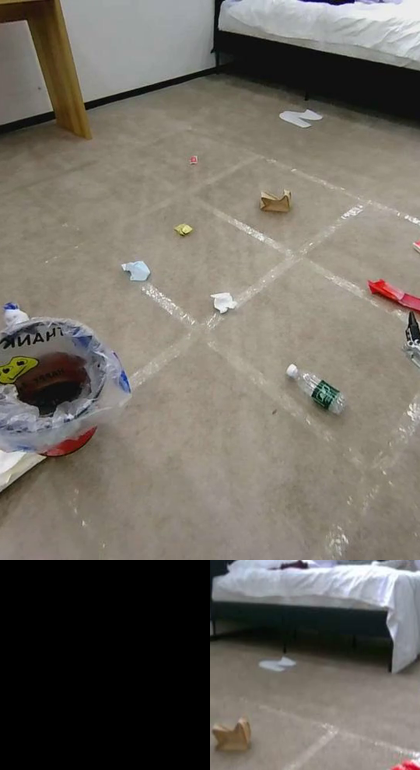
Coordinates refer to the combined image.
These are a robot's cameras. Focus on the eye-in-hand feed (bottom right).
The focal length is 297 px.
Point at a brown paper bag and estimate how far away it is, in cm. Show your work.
Pixel: (233, 735)
Opposite edges: (216, 741), (250, 732)
Apparent size = √((250 − 216)² + (741 − 732)²) = 35 px
Actual size ≈ 13.8 cm
Distance from the camera = focal length × actual size / apparent size = 297 × 13.8 / 35 = 117.1 cm
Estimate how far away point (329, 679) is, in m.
2.008
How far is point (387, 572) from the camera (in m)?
2.080
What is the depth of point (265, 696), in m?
1.719
